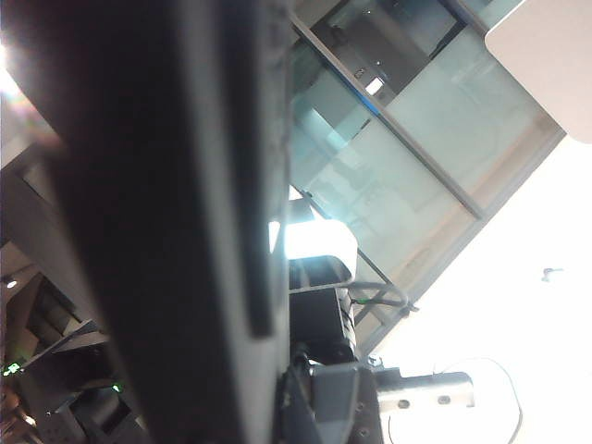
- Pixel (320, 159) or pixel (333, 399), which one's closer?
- Pixel (333, 399) is closer to the camera.
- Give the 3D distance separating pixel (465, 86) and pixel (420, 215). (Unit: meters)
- The distance is about 1.1 m.
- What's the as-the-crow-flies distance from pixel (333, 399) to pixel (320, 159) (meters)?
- The distance is about 3.0 m.
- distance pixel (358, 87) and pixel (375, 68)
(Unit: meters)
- 0.2 m
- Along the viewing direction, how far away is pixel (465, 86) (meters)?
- Estimated at 3.2 m.
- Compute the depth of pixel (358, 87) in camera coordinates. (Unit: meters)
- About 3.2 m.
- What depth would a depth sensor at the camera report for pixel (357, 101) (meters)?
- Around 3.2 m.
